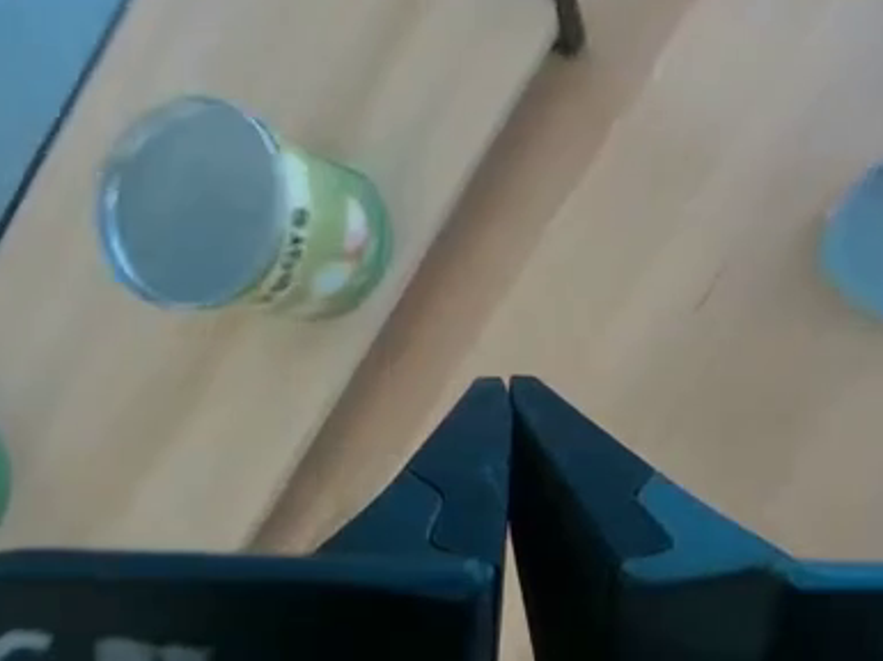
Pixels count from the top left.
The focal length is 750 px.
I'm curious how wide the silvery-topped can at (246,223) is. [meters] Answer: 0.060 m
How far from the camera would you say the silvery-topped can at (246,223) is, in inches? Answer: 9.5 in
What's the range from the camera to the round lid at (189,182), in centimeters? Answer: 24.9 cm
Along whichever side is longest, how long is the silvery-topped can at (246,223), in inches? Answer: 4.4 in
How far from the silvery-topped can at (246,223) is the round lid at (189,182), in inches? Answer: 1.0 in
